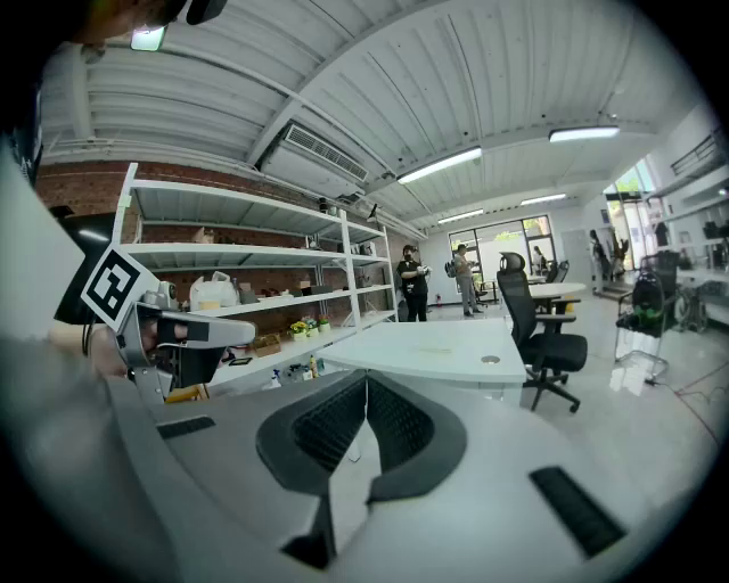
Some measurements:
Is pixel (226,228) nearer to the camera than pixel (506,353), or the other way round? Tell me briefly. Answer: Pixel (506,353) is nearer the lens.
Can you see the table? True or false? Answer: True.
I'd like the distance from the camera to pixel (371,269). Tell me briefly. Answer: It's roughly 3.53 m from the lens.
